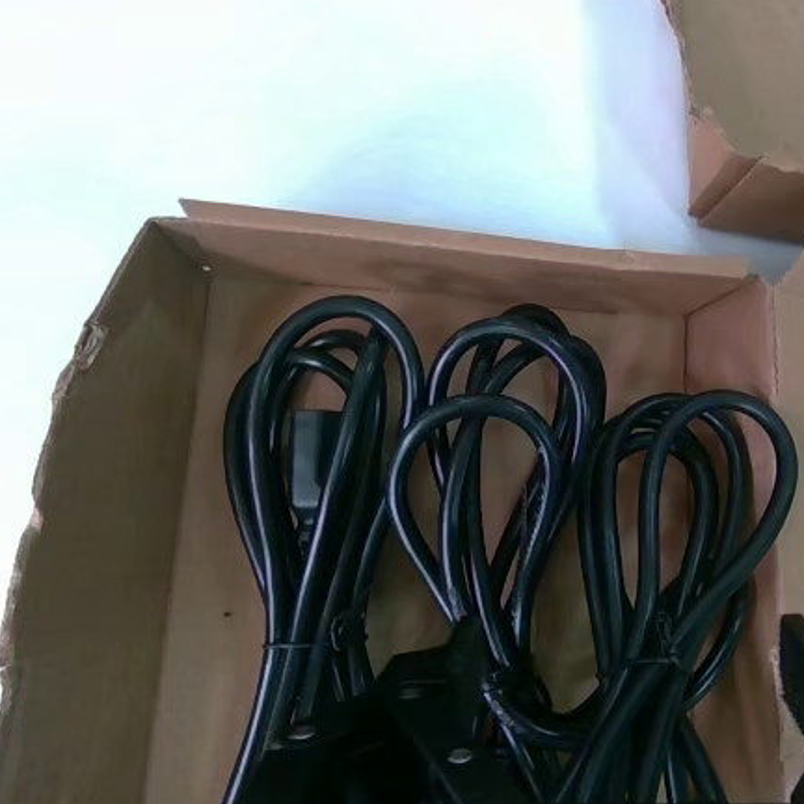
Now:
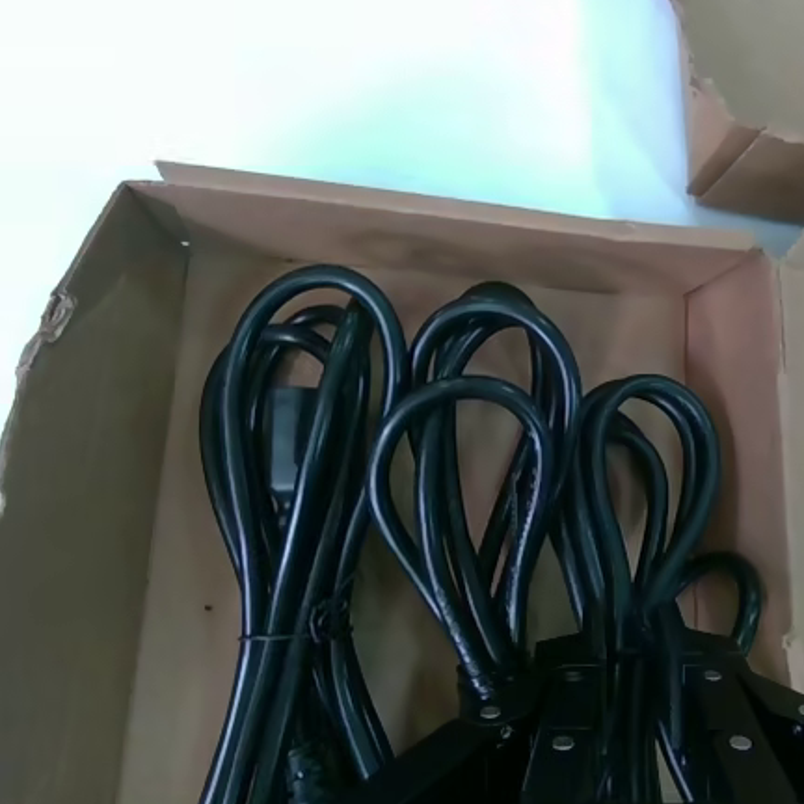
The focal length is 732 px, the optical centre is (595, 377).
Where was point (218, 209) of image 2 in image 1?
[238, 241]
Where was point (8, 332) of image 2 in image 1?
[43, 354]
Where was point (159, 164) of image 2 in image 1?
[182, 202]
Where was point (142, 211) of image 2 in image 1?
[167, 243]
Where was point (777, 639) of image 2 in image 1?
[765, 652]
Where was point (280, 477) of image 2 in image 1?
[300, 494]
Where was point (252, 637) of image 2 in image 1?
[275, 645]
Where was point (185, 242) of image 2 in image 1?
[206, 267]
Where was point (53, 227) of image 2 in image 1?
[84, 254]
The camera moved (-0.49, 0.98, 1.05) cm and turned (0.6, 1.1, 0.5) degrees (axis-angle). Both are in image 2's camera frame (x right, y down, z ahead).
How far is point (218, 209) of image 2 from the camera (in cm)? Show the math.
In image 1: (238, 241)
Lens distortion: small
With the camera's turn undone = (238, 241) rotated by (-0.6, -1.1, -0.5) degrees = (220, 251)
Shift in y = 251 - 209 = 42 px
Pixels from centre = 251 - 377 = -126 px
Depth = (focal length · move down - pixels from centre · move ahead) / shift = (732 · 0.98 - (-126) · 1.05) / 42 = (717.36 - (-132.3)) / 42 = 849.66 / 42 = 20.2 cm
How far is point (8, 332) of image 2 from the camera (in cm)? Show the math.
In image 1: (43, 354)
Lens distortion: too large to triangulate
Depth by eye ≈ 21.0 cm
